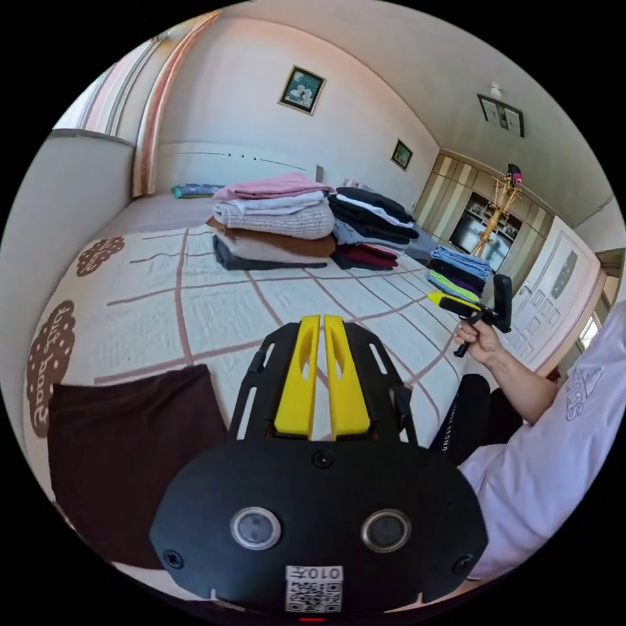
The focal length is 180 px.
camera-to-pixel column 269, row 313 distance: 442 millimeters
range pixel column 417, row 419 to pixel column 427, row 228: 4612 millimeters
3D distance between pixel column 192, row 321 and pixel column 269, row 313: 184 millimeters
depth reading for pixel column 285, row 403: 70 millimeters
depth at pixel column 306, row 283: 587 millimeters
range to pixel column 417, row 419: 325 millimeters
